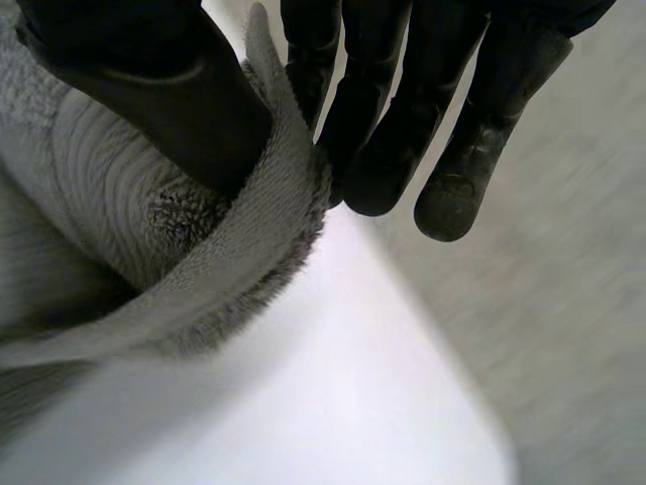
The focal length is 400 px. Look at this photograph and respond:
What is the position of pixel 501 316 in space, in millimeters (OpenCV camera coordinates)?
(239, 102, 521)

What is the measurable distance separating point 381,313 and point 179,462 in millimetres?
313

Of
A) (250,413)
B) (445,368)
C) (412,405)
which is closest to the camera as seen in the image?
(250,413)

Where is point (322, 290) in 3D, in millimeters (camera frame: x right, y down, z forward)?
(3, 54, 423)

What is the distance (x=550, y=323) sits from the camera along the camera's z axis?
494mm

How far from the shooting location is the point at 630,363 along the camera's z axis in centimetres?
46.0

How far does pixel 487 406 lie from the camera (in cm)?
54.9

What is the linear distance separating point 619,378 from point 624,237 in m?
0.17

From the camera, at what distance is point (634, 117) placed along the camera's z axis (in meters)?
0.42

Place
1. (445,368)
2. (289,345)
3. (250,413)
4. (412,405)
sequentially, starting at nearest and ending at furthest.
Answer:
(250,413), (289,345), (412,405), (445,368)

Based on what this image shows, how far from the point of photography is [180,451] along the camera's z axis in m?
0.23

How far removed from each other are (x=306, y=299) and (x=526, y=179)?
1.016ft

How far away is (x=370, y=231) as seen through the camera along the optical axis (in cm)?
59.0

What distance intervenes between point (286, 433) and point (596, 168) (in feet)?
1.42

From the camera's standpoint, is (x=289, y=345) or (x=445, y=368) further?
(x=445, y=368)

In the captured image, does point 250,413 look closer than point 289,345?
Yes

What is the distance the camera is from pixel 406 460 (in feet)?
1.24

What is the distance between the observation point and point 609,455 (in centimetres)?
48.6

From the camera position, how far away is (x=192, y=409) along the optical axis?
246mm

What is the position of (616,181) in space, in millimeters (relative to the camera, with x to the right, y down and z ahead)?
(331, -65, 439)

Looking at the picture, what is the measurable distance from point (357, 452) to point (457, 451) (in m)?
0.19

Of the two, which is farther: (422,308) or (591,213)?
(422,308)

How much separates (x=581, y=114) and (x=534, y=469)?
0.46 metres
